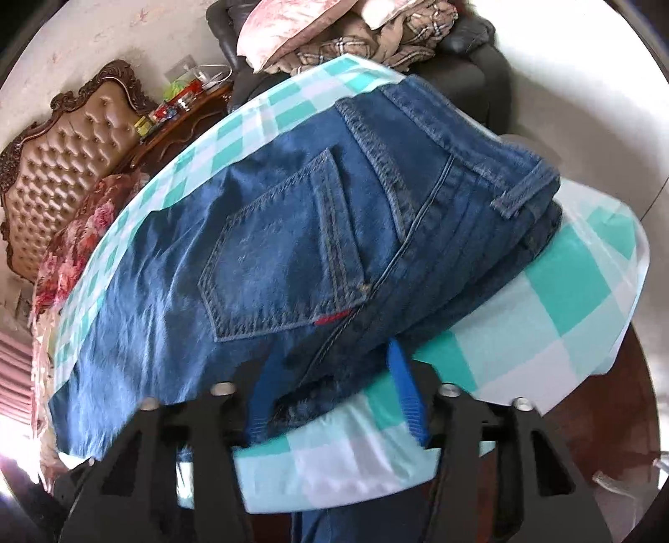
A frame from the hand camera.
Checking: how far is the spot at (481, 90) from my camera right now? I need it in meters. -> 0.540 m
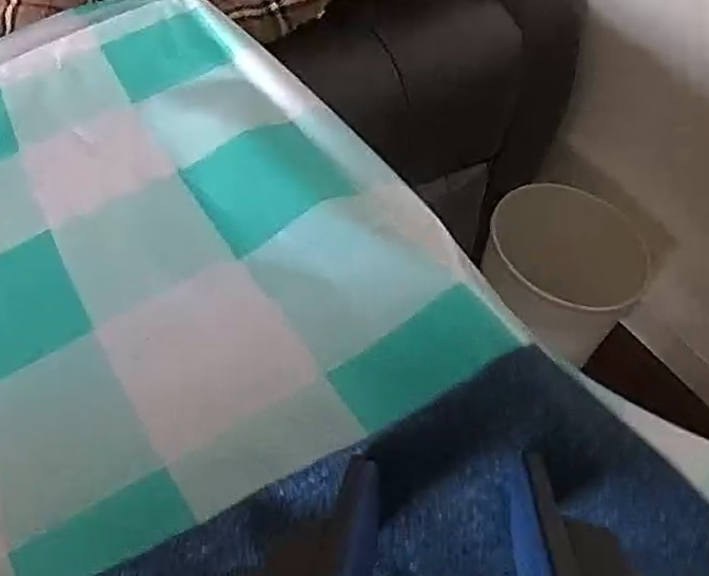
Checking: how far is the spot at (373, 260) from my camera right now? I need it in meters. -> 0.223 m
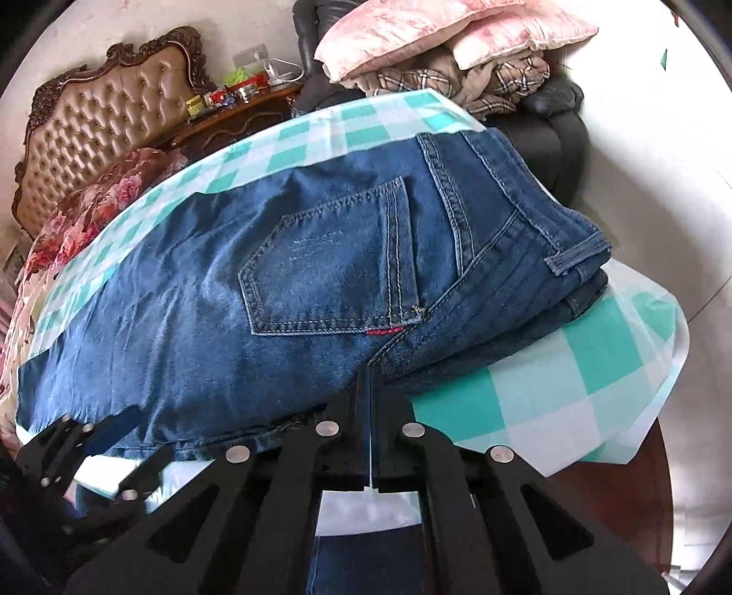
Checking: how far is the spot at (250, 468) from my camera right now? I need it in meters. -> 0.062 m
